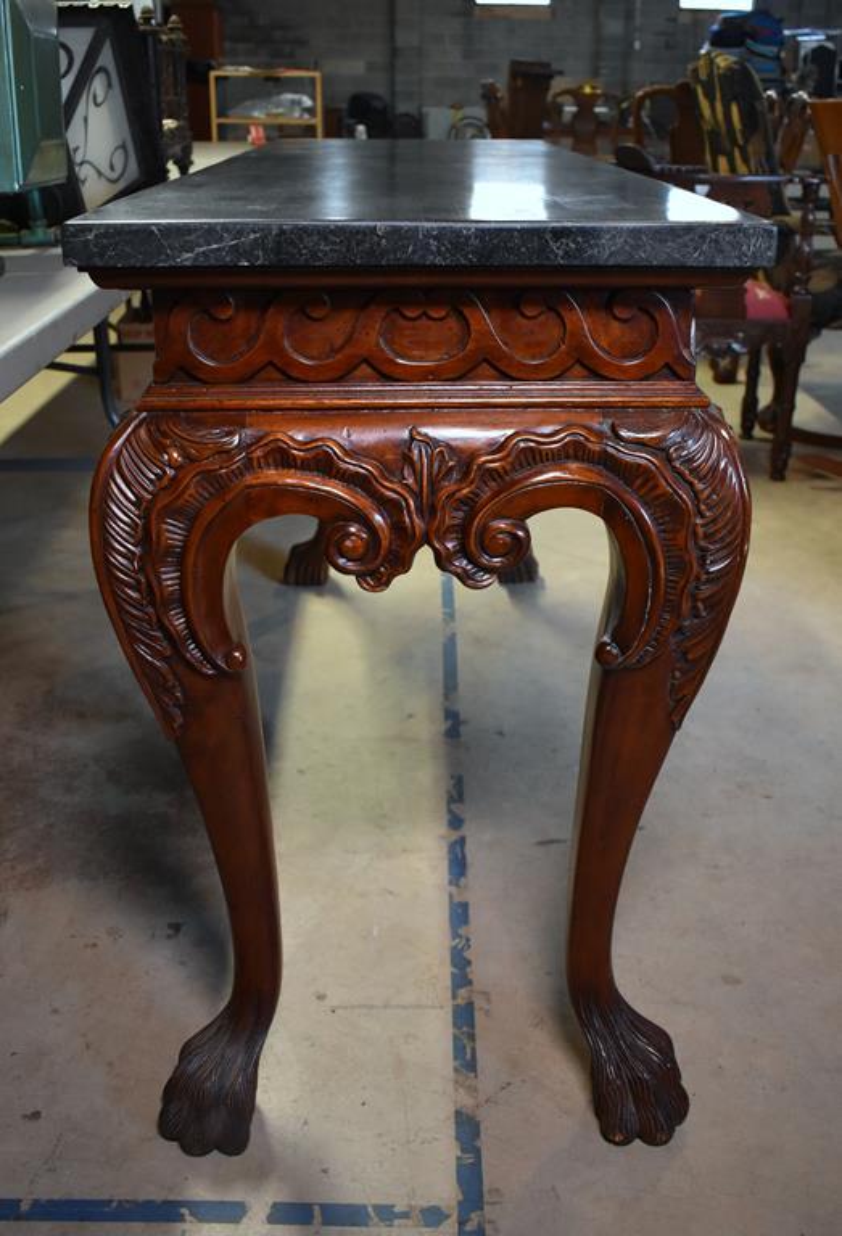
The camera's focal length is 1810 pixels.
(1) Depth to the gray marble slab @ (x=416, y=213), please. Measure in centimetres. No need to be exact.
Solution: ~131 cm
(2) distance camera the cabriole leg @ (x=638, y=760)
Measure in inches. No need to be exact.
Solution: ~59 in
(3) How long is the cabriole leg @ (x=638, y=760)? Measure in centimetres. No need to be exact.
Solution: ~59 cm
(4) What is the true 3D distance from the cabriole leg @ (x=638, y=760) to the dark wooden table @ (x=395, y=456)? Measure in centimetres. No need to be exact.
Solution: ~34 cm
